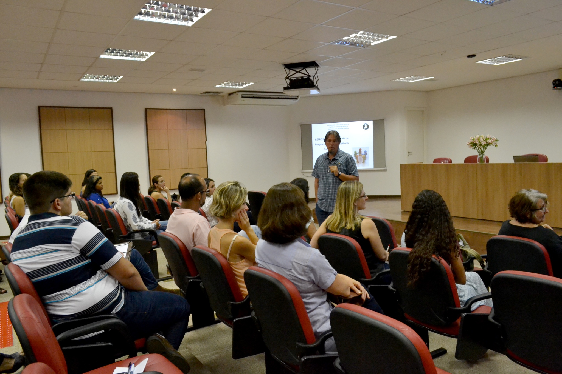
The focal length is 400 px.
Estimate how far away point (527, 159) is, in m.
6.281
